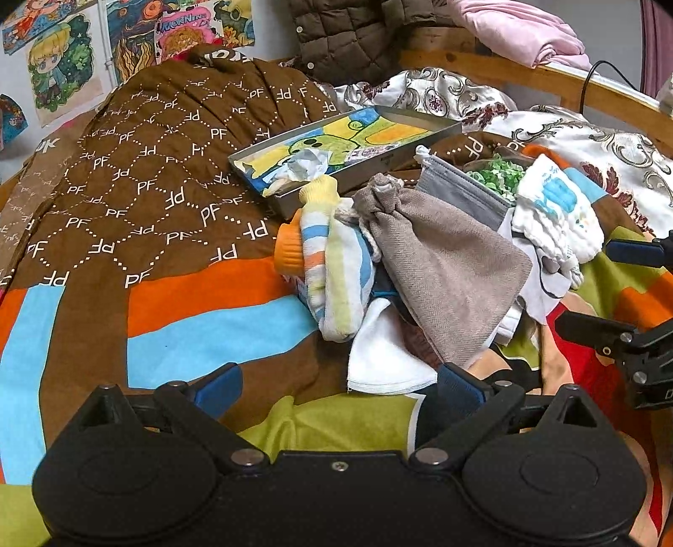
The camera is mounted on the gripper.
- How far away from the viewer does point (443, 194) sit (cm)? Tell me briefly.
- In this image, the depth of point (443, 194) is roughly 25.5 cm.
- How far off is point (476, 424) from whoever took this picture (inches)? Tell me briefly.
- The camera is separated from point (476, 424) by 2.8 in.
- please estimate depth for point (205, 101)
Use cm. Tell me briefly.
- The z-distance from the camera to point (205, 101) is 50.9 cm.
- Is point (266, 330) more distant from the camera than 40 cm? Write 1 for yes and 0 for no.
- 0
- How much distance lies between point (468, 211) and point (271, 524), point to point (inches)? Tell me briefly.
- Measured in 3D, the distance from point (468, 211) to point (271, 524) is 10.1 in.
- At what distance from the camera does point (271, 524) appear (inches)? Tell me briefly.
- The camera sees point (271, 524) at a depth of 1.6 in.
